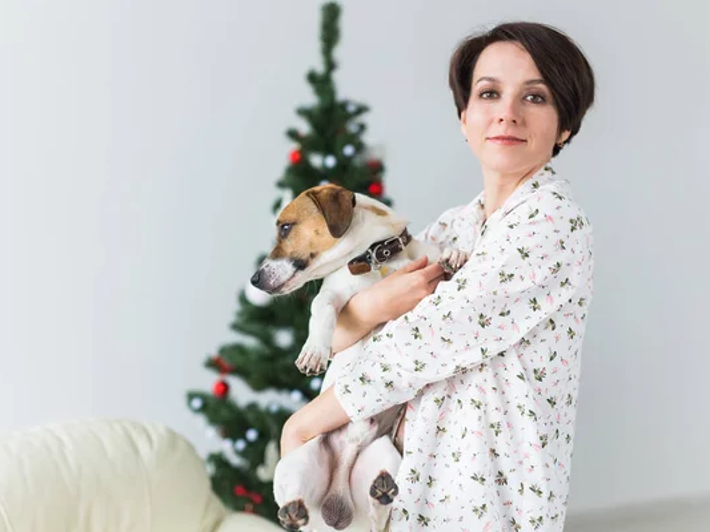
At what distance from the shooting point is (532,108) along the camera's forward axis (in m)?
1.60

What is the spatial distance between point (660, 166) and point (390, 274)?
2943mm

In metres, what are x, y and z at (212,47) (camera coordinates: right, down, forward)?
(-0.58, -0.89, 3.49)

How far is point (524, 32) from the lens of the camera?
1594mm

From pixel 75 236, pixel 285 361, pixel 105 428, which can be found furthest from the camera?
pixel 75 236

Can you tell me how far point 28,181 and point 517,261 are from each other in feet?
7.69

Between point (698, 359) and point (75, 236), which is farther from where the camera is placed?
point (698, 359)

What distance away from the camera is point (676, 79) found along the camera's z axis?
4.24 m

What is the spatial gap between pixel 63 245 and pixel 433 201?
5.29 feet

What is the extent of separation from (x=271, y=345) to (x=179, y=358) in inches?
32.9

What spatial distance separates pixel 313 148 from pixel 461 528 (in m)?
1.55

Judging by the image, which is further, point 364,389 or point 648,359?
point 648,359

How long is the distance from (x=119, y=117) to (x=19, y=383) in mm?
1093

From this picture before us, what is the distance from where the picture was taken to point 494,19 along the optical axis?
13.2ft

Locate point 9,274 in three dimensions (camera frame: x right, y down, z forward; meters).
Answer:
(-1.29, 0.03, 3.23)

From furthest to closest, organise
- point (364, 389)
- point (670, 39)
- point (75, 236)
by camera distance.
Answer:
point (670, 39) > point (75, 236) > point (364, 389)

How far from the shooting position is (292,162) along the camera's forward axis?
276 cm

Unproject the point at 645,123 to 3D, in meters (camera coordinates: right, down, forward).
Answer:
(1.42, -0.70, 4.19)

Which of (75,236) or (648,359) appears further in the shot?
(648,359)

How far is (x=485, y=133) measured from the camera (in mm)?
1621

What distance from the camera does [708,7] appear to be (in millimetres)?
4291

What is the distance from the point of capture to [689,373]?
4.34 meters

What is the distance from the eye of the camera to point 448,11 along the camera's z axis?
3922mm
